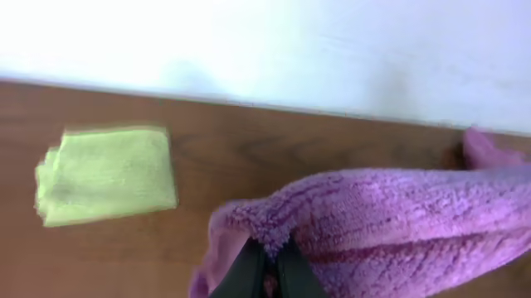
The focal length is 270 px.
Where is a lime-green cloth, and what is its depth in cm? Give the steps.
Location: (104, 174)
Opposite edges: (96, 131), (108, 218)
Size in pixels = √((108 - 96)² + (218 - 131)²) = 88 px
Real size ≈ 12.2 cm
Depth = focal length · real size / size in pixels = 270 · 12.2 / 88 = 37.4 cm
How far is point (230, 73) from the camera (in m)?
0.503
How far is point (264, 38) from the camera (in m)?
0.455
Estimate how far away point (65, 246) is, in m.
0.326
